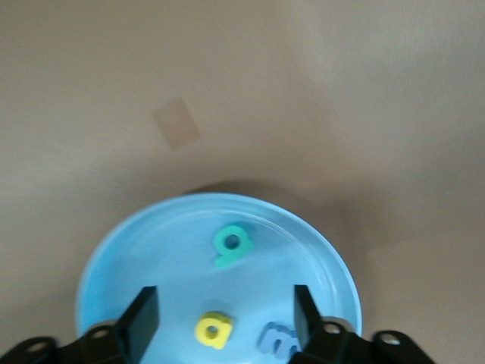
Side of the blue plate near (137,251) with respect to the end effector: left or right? left
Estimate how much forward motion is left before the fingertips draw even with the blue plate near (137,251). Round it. approximately 0.04 metres
